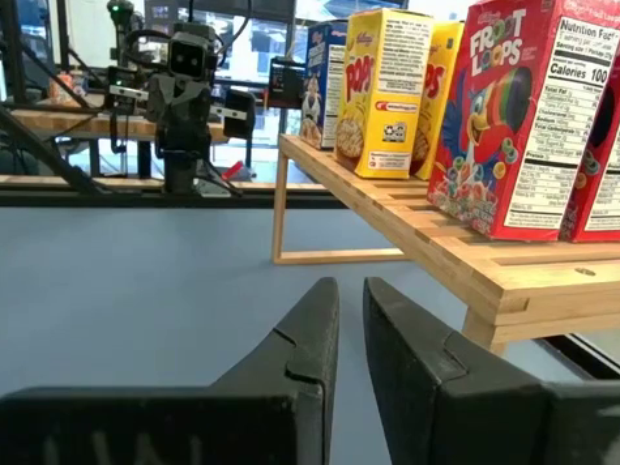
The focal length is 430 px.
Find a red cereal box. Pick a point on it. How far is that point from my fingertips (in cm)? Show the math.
Where the fingertips would meet: pixel (359, 298), depth ≈ 10.9 cm
Red cereal box: pixel (539, 42), depth ≈ 18.8 cm
Ahead = object depth − fingertip depth = 18.8 − 10.9 = 7.9 cm
Right of the fingertips ≈ 8.9 cm
Down from the fingertips ≈ -10.1 cm
Distance = √(ahead² + right² + down²) = √(7.9² + 8.9² + (-10.1)²) = 15.6 cm
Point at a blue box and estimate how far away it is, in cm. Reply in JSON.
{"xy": [328, 33], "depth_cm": 39.7}
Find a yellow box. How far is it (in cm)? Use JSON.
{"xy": [389, 33], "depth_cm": 28.6}
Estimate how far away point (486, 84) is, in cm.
21.9
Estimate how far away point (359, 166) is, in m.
0.320
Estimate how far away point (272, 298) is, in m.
0.488
